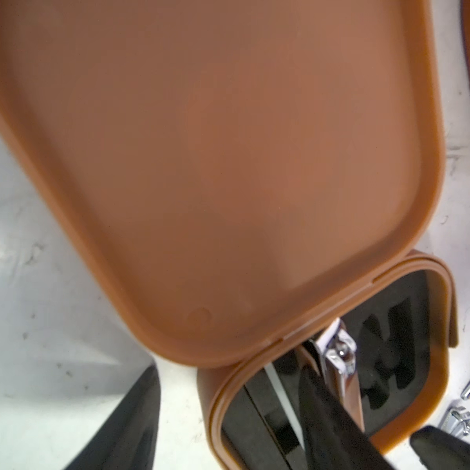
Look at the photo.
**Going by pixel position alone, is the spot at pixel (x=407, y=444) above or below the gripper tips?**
Below.

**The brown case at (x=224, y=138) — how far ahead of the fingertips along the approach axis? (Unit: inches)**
0.3 inches.

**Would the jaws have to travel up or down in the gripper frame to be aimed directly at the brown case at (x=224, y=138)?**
Up.

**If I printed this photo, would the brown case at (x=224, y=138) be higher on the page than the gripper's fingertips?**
Yes.

